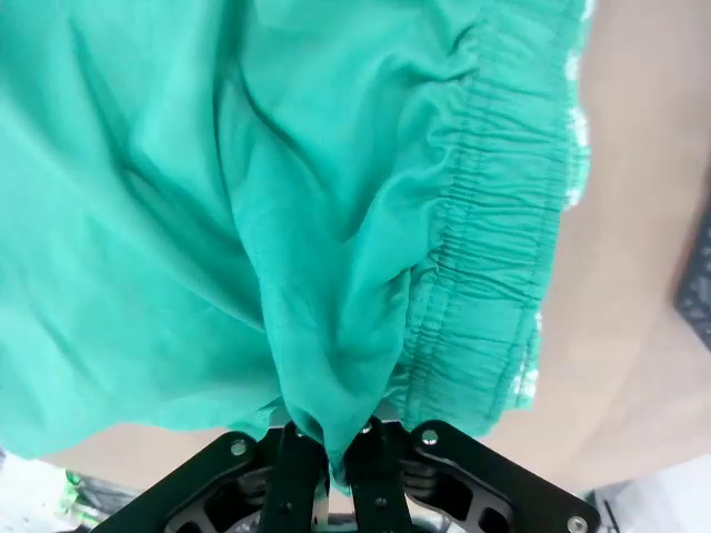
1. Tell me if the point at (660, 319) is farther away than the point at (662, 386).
No.
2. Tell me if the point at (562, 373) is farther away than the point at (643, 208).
Yes.
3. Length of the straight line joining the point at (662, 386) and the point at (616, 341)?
8.1 cm.
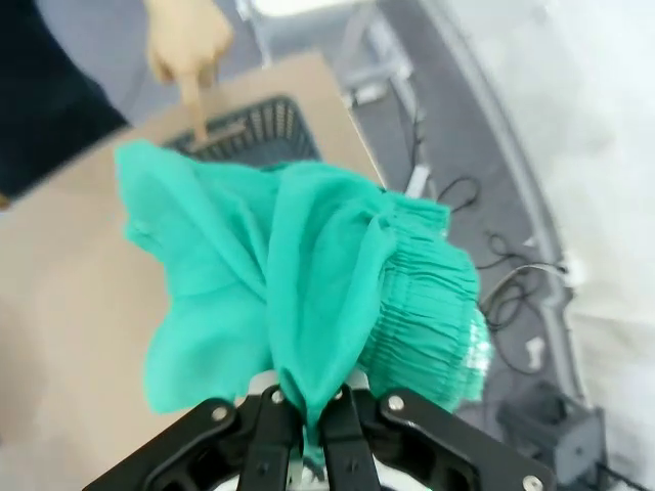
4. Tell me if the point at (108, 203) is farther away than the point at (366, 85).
No.
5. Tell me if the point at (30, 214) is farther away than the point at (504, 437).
No.
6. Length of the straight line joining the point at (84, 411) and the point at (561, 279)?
184.8 cm.
